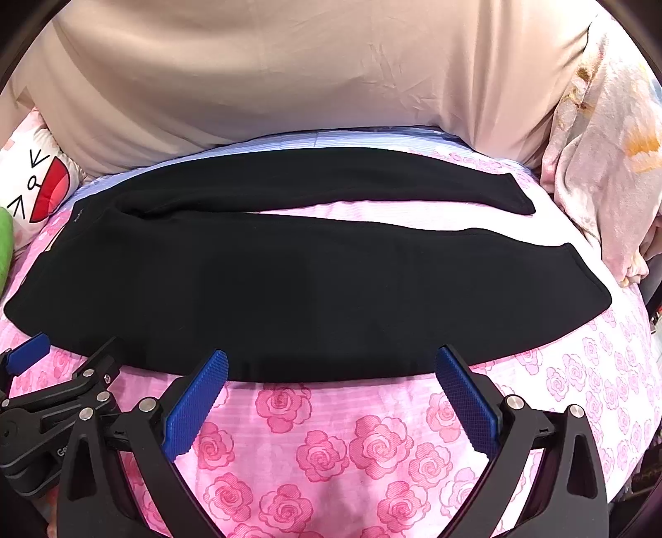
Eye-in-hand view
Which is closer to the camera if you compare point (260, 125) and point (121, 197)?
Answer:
point (121, 197)
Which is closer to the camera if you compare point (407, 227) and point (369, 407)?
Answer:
point (369, 407)
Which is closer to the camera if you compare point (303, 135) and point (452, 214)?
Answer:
point (452, 214)
